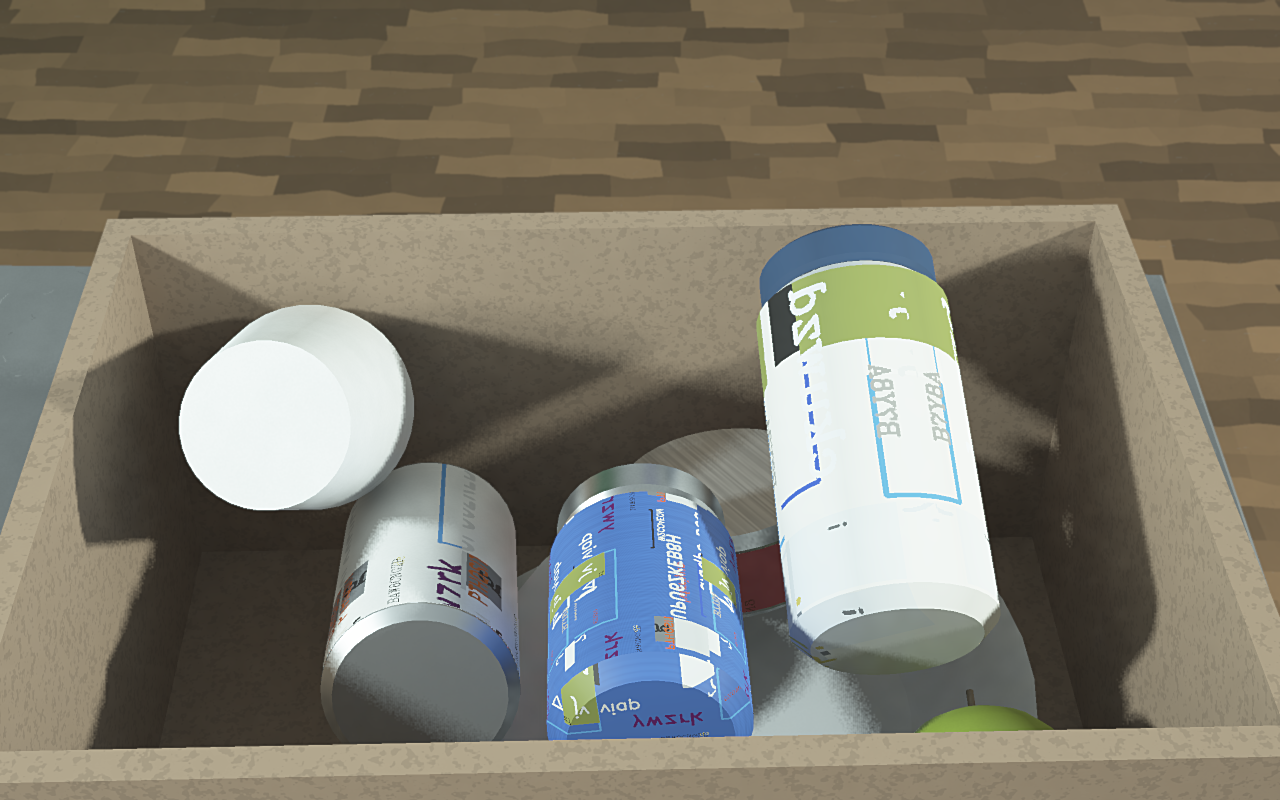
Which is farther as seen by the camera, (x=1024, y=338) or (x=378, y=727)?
(x=1024, y=338)

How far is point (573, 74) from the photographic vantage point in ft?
9.30

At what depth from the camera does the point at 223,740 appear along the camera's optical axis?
70.2 centimetres

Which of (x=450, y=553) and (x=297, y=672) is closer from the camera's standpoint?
(x=450, y=553)

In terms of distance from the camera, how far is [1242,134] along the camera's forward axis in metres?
2.71

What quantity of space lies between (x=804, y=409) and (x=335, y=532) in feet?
0.86

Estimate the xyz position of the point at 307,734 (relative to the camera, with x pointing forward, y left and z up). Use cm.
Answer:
(70.4, 12.9, -13.0)

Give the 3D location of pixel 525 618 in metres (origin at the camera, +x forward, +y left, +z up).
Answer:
(0.690, 0.044, -0.083)

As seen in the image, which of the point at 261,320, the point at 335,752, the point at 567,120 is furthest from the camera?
the point at 567,120

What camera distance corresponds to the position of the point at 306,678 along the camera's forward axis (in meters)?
0.72

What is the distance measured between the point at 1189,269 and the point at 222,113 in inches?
56.41

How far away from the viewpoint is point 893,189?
2594 millimetres

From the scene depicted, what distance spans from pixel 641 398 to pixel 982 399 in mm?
138

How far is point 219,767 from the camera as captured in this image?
485 mm

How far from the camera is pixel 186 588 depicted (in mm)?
749

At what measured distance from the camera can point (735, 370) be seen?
2.362ft

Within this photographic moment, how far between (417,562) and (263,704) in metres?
0.14
